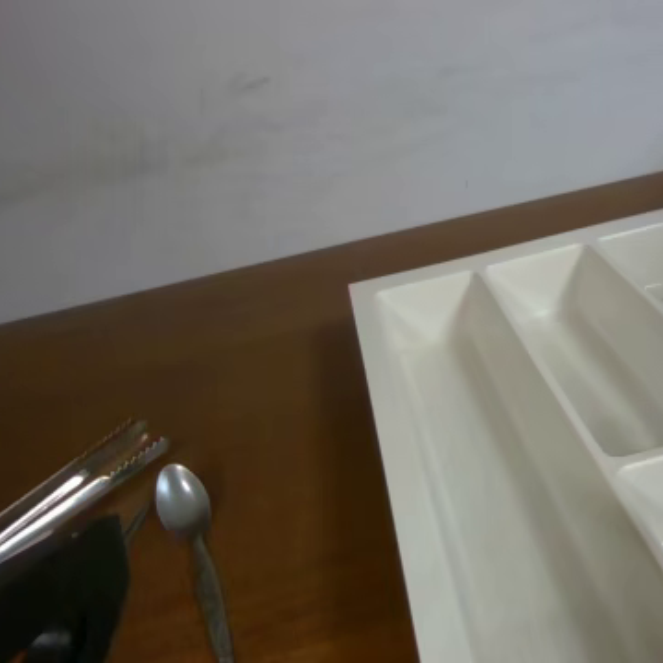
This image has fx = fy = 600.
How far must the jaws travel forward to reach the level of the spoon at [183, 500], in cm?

Estimated 17.8 cm.

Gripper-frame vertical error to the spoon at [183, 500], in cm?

It's 15.1 cm down.

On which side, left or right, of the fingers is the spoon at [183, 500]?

The answer is left.

